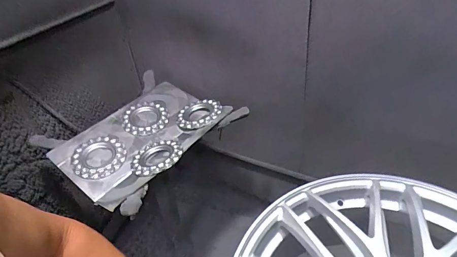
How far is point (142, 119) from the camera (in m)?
1.114
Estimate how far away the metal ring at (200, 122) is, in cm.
111.5
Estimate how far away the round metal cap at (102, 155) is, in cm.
100.6
